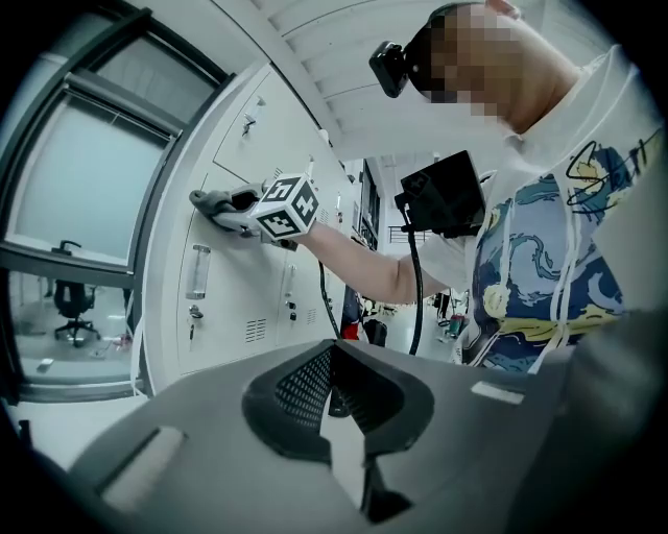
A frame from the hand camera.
Am I right that the surface at (456, 142) is closer to the camera than the surface at (320, 338), or not? Yes or no?
=> No.
What's the range from the camera to the surface at (354, 147), in cm? Use a full sentence.
=> The distance from the camera to the surface at (354, 147) comes out to 154.8 cm.
Estimate depth: the surface at (404, 130). [cm] Use a full sentence.
=> From where the picture was taken, the surface at (404, 130) is about 126.8 cm away.
Estimate the camera's range to the surface at (397, 250). [cm] Use a full sentence.
=> From the look of it, the surface at (397, 250) is 563.6 cm from the camera.
Of the two, the surface at (235, 360) and the surface at (245, 218), which is closest to the camera? Use a full sentence.
=> For the surface at (235, 360) versus the surface at (245, 218), closer to the camera is the surface at (245, 218).
Estimate how far the surface at (354, 147) lies from the surface at (320, 338) in the physical scene. [cm] Use a full sentence.
=> Measured point to point, the surface at (320, 338) and the surface at (354, 147) are 191.1 cm apart.
Give the 3D distance separating the surface at (245, 218) and the surface at (456, 142). [cm] Use a full sentence.
=> The distance of the surface at (245, 218) from the surface at (456, 142) is about 202.1 cm.
